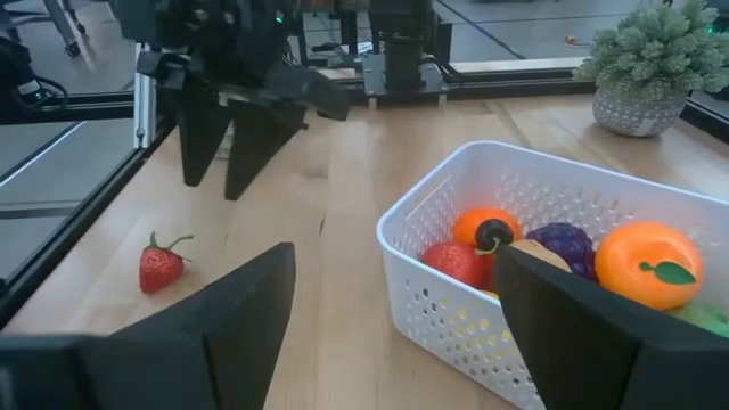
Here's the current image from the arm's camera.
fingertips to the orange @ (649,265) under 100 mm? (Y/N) N.
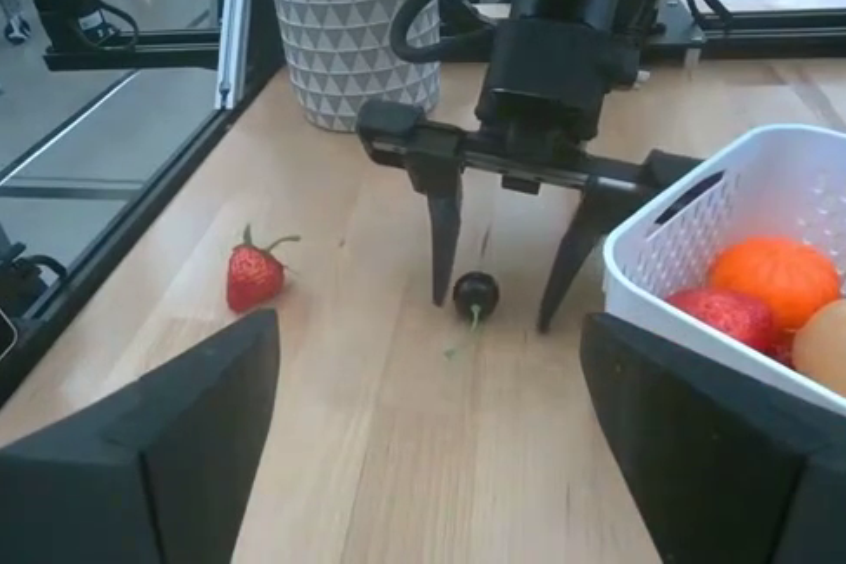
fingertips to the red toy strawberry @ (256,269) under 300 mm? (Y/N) Y.
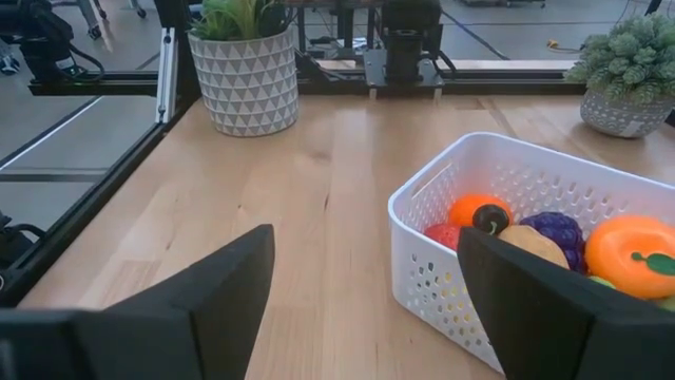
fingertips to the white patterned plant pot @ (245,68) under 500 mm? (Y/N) Y.
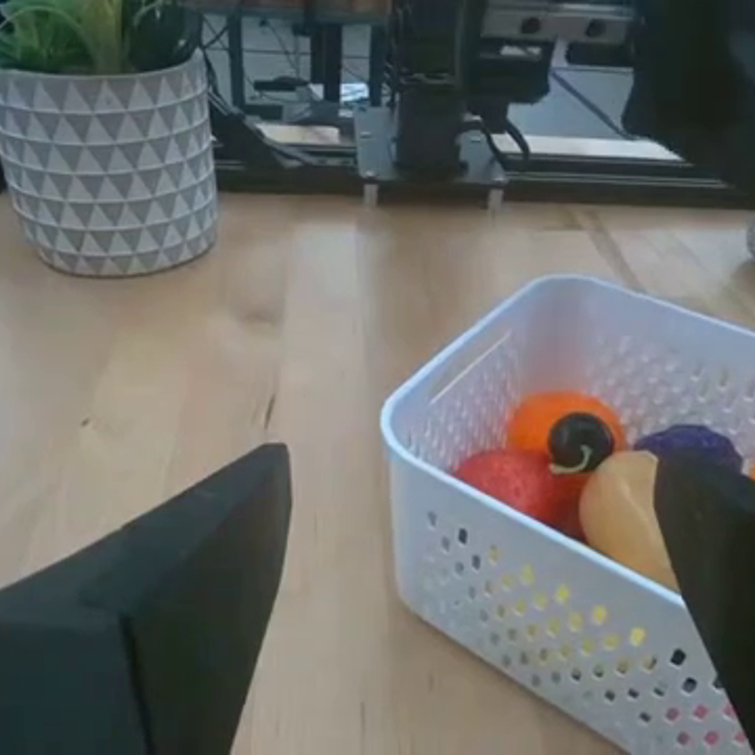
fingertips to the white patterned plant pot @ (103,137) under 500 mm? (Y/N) Y.
